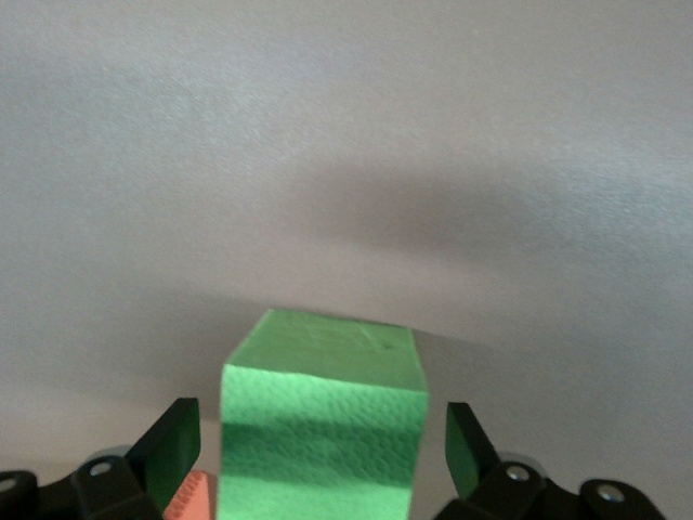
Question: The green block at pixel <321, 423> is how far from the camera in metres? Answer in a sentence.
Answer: The green block at pixel <321, 423> has a depth from the camera of 0.125 meters.

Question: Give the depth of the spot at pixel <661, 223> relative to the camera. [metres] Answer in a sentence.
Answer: Along the camera's viewing axis, the spot at pixel <661, 223> is 0.162 meters out.

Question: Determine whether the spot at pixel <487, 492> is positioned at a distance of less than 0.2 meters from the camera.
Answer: yes

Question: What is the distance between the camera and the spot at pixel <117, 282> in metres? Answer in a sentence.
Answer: Looking through the camera, the spot at pixel <117, 282> is about 0.181 meters away.

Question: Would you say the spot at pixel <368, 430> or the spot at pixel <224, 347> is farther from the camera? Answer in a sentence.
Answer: Comparing the spot at pixel <368, 430> with the spot at pixel <224, 347>, the object at greater depth is the spot at pixel <224, 347>.

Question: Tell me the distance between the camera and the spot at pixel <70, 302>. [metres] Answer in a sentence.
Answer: In this image, the depth of the spot at pixel <70, 302> is roughly 0.185 meters.

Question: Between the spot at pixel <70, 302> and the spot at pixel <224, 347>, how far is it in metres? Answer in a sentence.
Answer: The segment joining the spot at pixel <224, 347> and the spot at pixel <70, 302> has a length of 0.071 meters.

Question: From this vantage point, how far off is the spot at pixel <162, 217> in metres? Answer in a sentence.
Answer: In camera coordinates, the spot at pixel <162, 217> has a depth of 0.173 meters.

